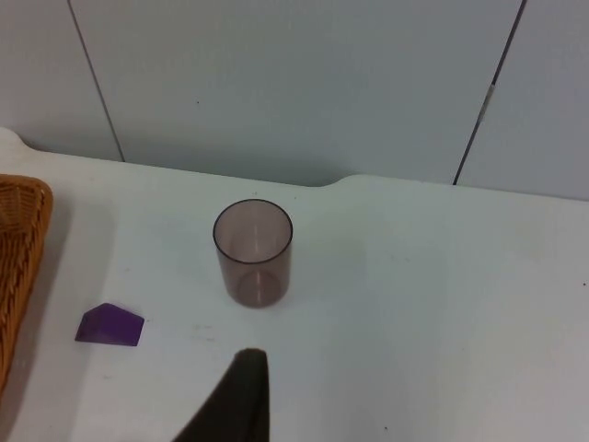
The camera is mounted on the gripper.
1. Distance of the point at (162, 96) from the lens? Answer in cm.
From the lens, the point at (162, 96) is about 61.4 centimeters away.
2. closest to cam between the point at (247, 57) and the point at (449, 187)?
Between the point at (247, 57) and the point at (449, 187), the one that comes first in depth is the point at (247, 57).
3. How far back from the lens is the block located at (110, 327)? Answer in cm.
From where the picture was taken, the block located at (110, 327) is about 51.9 centimeters away.
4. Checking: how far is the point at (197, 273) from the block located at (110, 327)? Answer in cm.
From the point at (197, 273) to the block located at (110, 327) it is 10.2 centimeters.
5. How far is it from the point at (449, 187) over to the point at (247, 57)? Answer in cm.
A straight line from the point at (449, 187) to the point at (247, 57) would be 27.6 centimeters long.
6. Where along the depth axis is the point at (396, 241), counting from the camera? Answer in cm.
The point at (396, 241) sits 60.6 centimeters from the camera.
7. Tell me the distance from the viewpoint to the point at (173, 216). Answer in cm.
The distance between the lens and the point at (173, 216) is 62.5 centimeters.
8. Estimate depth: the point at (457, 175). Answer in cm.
The point at (457, 175) lies at roughly 64.0 centimeters from the camera.
